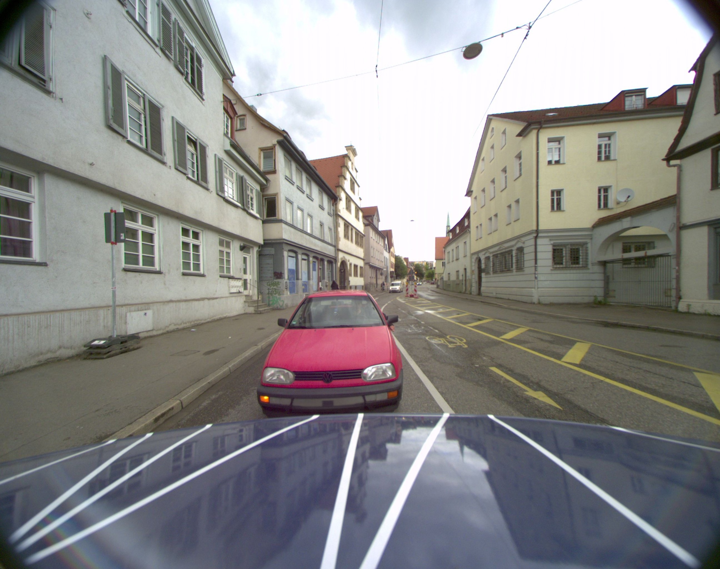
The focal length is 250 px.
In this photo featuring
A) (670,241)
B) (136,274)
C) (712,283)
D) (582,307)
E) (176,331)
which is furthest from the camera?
(582,307)

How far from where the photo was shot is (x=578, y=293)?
1518 cm

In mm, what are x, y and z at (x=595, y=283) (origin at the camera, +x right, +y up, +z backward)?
(13878, 249, -14980)

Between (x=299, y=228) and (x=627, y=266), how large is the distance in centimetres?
2042

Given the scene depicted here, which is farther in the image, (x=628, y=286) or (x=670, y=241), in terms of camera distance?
(x=628, y=286)

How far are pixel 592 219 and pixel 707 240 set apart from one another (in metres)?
5.73

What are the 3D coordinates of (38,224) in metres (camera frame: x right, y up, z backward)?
(-5.81, 1.14, -4.56)

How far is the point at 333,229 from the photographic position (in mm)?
23481

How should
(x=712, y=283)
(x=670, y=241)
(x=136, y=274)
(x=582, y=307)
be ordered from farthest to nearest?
(x=582, y=307) → (x=670, y=241) → (x=712, y=283) → (x=136, y=274)

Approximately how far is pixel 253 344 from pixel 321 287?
557 inches

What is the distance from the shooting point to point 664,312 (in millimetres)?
11039

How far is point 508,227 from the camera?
18606 millimetres

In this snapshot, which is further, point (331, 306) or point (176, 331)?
point (176, 331)

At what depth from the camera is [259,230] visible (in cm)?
1334

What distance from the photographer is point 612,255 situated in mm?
15005

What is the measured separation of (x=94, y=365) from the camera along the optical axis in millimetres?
4852

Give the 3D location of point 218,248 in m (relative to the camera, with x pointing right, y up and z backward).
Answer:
(-5.80, 1.59, -10.28)

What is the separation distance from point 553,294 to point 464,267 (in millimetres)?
15332

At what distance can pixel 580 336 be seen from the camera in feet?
24.7

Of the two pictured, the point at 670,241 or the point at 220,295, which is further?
the point at 670,241

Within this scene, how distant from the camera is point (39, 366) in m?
4.45

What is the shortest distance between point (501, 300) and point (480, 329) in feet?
40.5

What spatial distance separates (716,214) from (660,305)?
22.1 feet
